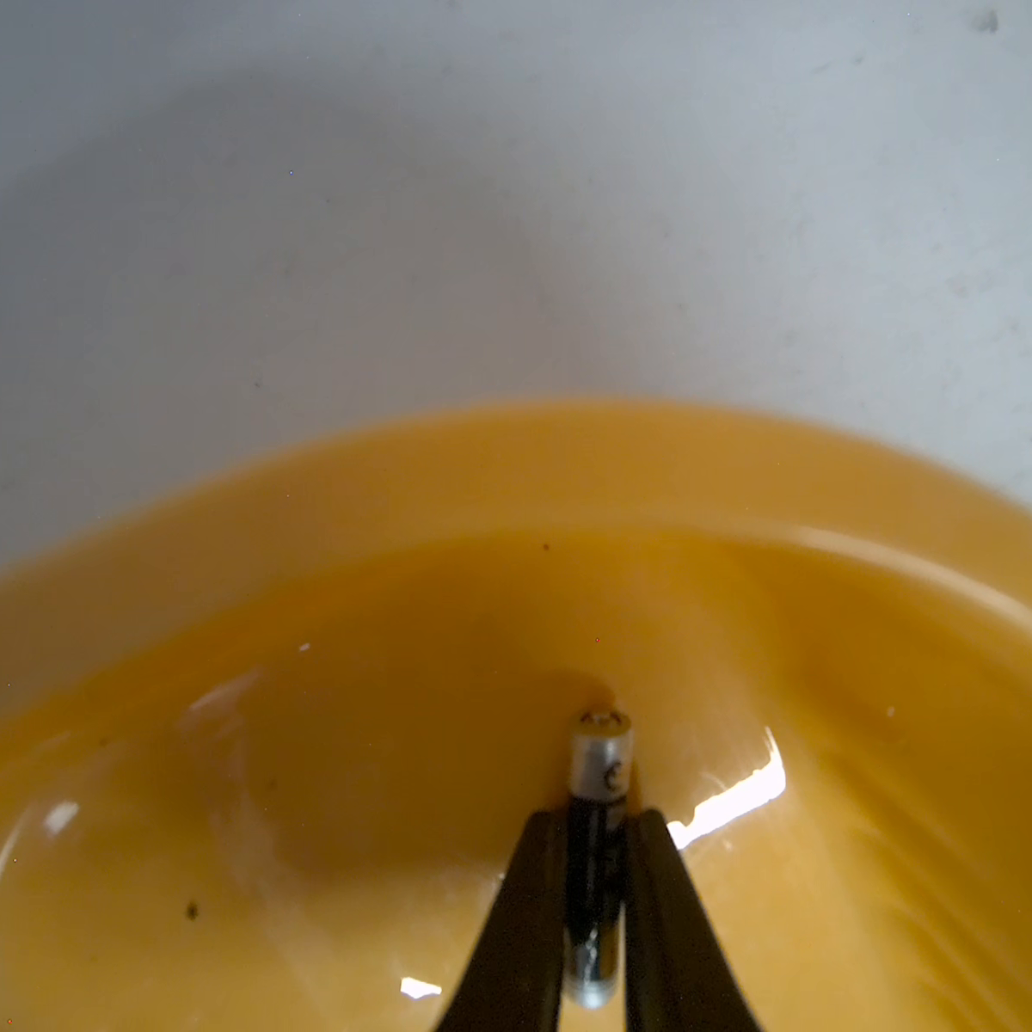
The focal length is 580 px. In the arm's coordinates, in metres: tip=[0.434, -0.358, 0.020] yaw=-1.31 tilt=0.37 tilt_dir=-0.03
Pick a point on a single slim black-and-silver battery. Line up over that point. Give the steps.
Single slim black-and-silver battery: at (596, 857)
Where the gripper would land: (600, 833)
Offset right in the image ≈ -0.002 m
Offset up in the image ≈ 0.001 m
Image right, in the arm's axes = (cos(yaw), sin(yaw)) = (cos(-1.31), sin(-1.31)) = (0.258, -0.966)
Image up, in the arm's axes = (-sin(yaw), cos(yaw)) = (0.966, 0.258)
Move = offset right × image right + offset up × image up = -0.002 × (0.258, -0.966) + 0.001 × (0.966, 0.258) = (0.000, 0.002) m
Goal = tip + move = (0.434, -0.358) + (0.000, 0.002) = (0.434, -0.356) m
Length of the move = √(0.000² + 0.002²) = 0.002 m
Already lined up (within 0.02 m)? 0.002 < 0.02, so yes
